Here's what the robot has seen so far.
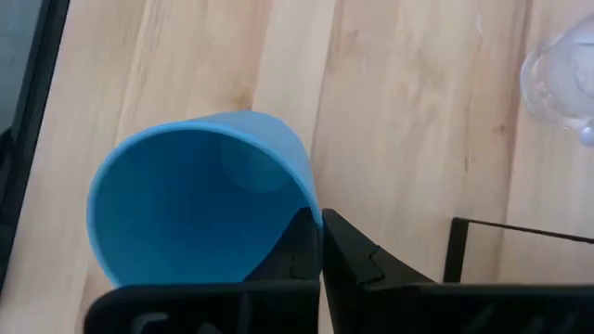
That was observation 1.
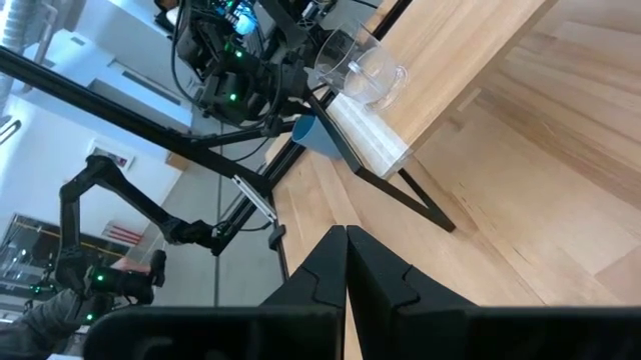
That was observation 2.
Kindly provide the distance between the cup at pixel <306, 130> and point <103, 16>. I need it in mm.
5086 mm.
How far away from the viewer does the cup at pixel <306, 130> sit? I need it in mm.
651 mm.
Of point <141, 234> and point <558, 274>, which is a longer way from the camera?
Point <141, 234>.
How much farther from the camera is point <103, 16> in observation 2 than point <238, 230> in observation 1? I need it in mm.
4140 mm.
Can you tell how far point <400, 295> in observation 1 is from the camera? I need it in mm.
45 mm.
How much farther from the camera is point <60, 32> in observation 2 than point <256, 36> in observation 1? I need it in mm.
3999 mm.
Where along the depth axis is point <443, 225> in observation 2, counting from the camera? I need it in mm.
404 mm.
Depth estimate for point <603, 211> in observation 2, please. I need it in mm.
301 mm.
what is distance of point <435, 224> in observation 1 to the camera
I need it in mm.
199 mm.
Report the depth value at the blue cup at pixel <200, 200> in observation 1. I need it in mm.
151 mm.
